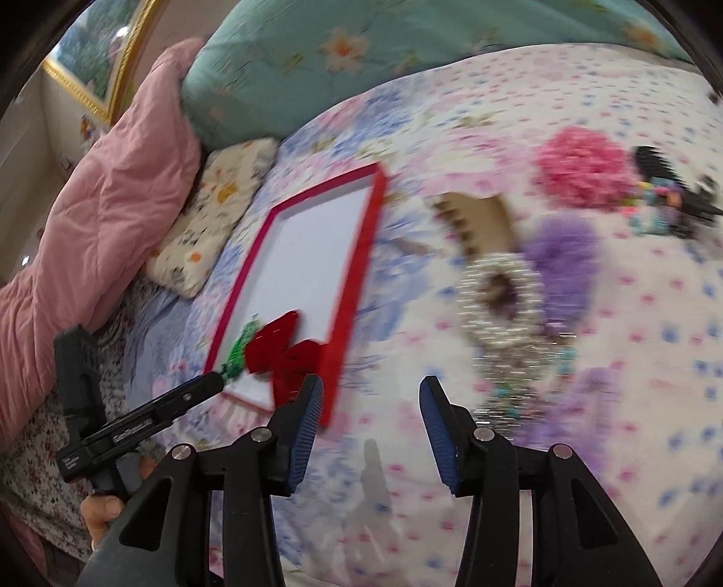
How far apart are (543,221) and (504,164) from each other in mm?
92

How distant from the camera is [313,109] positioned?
48.9 centimetres

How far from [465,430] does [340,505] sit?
0.157m

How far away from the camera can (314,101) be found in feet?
1.535

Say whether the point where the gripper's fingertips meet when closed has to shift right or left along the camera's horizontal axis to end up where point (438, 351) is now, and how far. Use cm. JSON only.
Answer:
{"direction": "right", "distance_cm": 5.0}

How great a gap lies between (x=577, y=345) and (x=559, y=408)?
0.136 ft

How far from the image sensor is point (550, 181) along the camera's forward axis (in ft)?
0.581

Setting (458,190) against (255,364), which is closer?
(458,190)

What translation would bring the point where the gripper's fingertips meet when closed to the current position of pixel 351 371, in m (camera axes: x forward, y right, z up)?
(0.097, -0.014, -0.014)

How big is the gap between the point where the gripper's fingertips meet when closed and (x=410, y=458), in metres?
0.080

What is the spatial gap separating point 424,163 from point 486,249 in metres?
0.175

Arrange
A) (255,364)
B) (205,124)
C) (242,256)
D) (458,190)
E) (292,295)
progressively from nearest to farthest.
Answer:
(458,190)
(255,364)
(292,295)
(242,256)
(205,124)

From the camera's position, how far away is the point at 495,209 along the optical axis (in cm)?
18.6

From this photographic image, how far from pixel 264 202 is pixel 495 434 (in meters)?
0.595

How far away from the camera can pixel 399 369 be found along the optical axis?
20.4cm

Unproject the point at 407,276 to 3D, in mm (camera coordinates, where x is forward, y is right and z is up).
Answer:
(239, 35, 30)

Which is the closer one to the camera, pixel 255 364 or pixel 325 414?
pixel 325 414

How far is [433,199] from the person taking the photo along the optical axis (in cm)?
25.8

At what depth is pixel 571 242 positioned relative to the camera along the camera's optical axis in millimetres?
138

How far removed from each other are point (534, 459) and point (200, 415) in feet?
1.353

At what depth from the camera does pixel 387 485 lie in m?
0.166

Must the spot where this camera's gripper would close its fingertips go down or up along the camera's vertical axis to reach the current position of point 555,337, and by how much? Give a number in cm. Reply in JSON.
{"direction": "up", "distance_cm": 1.9}

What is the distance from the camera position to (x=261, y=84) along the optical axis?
1.405ft

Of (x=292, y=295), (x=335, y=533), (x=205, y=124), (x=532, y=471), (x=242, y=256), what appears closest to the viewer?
(x=532, y=471)

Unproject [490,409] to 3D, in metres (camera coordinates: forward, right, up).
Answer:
(0.159, 0.079, -0.064)

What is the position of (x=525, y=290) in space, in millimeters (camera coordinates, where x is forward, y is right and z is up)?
(151, 97, 12)

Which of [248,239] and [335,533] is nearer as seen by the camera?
[335,533]
